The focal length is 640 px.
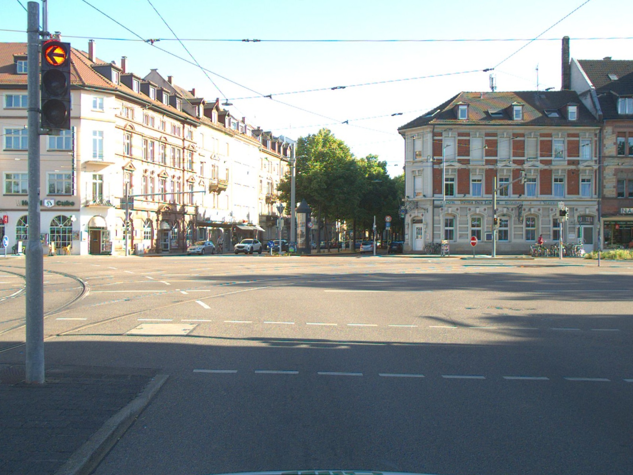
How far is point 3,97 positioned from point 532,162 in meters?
47.8

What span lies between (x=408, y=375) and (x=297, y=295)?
8543mm

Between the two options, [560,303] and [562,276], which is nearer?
[560,303]

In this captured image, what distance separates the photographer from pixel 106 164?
57151 millimetres

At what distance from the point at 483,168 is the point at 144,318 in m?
51.3

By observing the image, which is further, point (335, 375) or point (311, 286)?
point (311, 286)

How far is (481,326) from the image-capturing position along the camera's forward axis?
10957 millimetres

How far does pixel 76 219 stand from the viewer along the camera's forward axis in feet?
184

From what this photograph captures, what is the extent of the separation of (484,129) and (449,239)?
10009 mm

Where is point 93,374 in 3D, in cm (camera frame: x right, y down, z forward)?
(-232, 136, 661)

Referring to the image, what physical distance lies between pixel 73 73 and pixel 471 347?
602cm

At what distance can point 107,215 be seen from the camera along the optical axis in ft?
190

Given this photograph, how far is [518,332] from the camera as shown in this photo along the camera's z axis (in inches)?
410

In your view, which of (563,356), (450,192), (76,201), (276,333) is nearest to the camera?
(563,356)

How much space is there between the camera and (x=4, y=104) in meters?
56.3

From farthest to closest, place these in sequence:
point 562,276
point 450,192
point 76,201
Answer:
point 450,192
point 76,201
point 562,276

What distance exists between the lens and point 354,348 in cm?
853

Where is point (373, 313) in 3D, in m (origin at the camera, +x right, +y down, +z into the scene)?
(1.09, 1.39, 12.23)

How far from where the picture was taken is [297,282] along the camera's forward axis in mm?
19072

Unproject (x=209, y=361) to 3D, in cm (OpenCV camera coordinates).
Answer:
(-125, 138, 748)

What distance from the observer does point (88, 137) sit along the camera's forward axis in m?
56.7

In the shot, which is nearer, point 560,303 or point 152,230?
point 560,303

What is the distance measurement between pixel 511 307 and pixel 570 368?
6.35 m
